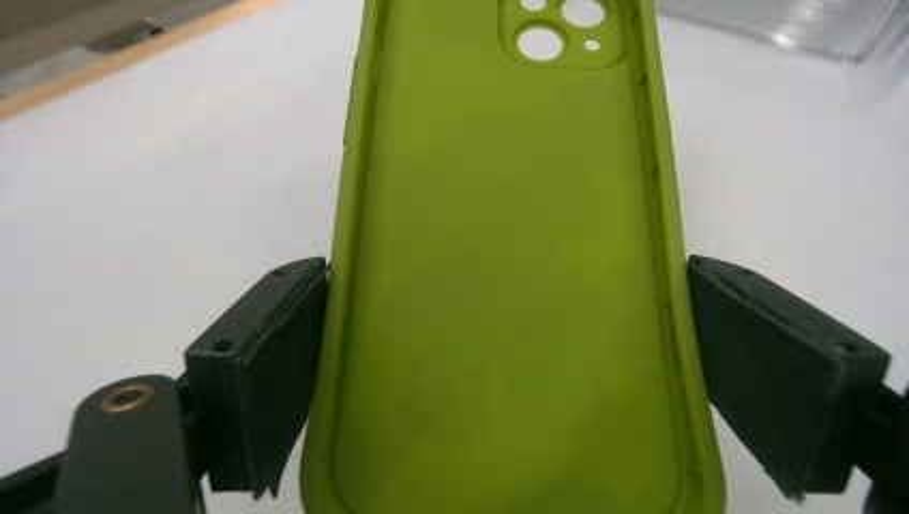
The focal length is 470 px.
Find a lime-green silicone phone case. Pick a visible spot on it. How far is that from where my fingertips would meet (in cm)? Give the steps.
Where the fingertips would meet: pixel (494, 287), depth ≈ 11.4 cm
Lime-green silicone phone case: pixel (509, 401), depth ≈ 8.5 cm
Forward = object depth − fingertip depth = 8.5 − 11.4 = -2.9 cm
Right of the fingertips ≈ 0.0 cm
Down from the fingertips ≈ 1.9 cm
Distance = √(forward² + right² + down²) = √((-2.9)² + 0.0² + 1.9²) = 3.5 cm
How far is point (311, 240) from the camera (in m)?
0.197
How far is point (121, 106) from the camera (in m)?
0.289
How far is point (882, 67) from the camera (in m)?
0.232
